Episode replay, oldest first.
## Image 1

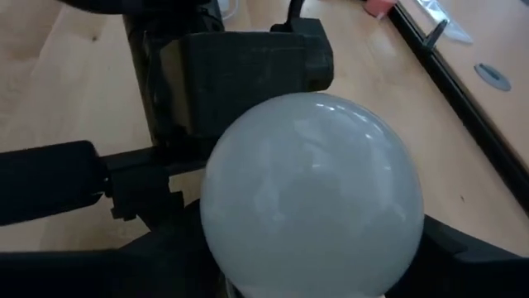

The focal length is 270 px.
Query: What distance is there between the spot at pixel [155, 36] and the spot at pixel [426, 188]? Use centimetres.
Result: 29.1 cm
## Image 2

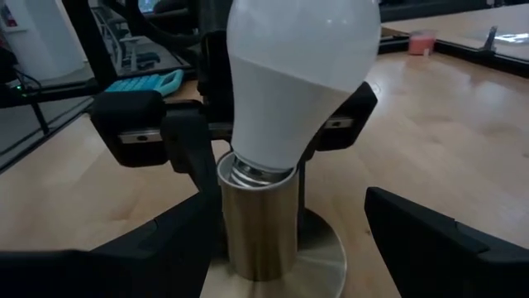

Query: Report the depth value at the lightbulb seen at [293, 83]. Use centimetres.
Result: 9.4 cm
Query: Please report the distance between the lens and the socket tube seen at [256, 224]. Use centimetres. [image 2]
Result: 12.9 cm
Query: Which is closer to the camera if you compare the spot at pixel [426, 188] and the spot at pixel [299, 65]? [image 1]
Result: the spot at pixel [299, 65]
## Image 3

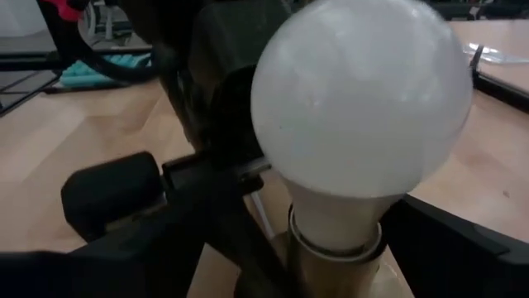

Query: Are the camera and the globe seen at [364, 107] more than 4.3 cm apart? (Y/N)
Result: Y
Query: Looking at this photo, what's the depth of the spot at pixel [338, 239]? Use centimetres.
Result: 8.9 cm
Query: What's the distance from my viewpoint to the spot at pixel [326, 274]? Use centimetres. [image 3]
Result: 10.2 cm
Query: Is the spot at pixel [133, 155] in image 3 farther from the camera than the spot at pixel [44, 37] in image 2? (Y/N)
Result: N
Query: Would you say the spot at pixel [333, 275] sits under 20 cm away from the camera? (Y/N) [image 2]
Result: Y
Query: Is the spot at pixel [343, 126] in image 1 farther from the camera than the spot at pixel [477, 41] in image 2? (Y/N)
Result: N
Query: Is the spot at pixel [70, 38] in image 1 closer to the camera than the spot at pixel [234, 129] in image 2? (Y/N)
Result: N
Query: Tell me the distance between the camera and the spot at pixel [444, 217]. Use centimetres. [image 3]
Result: 7.5 cm
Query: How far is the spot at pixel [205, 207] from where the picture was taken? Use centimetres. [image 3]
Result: 9.0 cm
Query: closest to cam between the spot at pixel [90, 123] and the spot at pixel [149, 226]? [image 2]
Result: the spot at pixel [149, 226]
